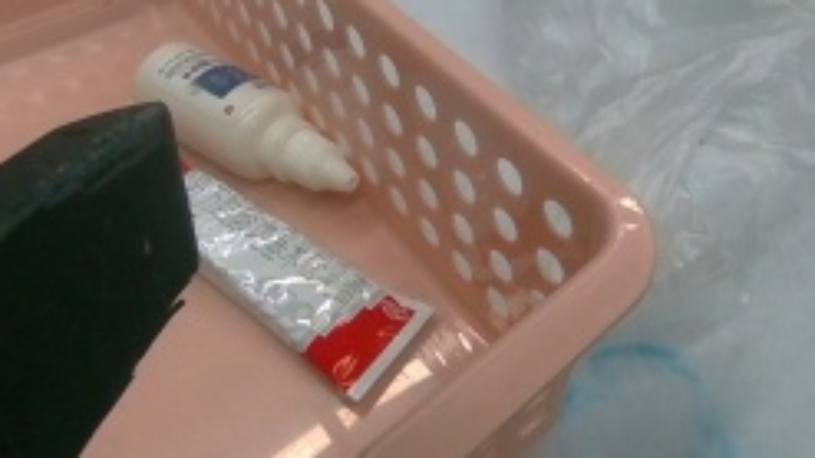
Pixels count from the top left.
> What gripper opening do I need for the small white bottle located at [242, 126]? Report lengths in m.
0.029
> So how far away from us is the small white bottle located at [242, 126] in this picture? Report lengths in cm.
22.0
